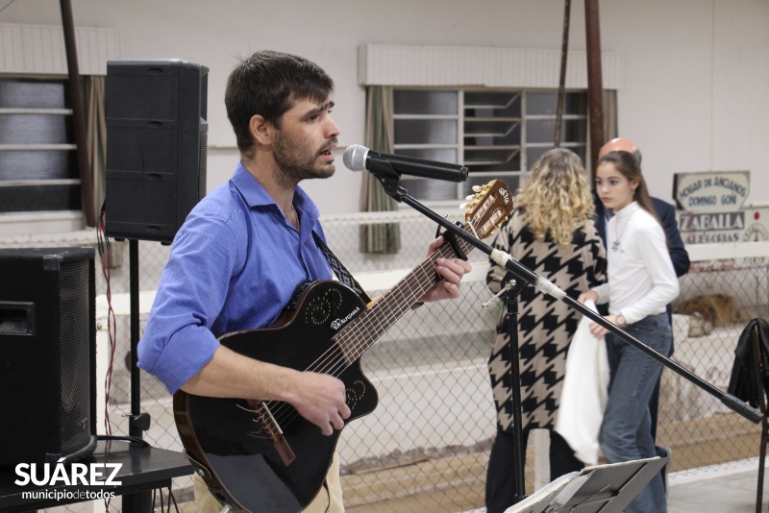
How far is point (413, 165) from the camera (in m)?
2.229
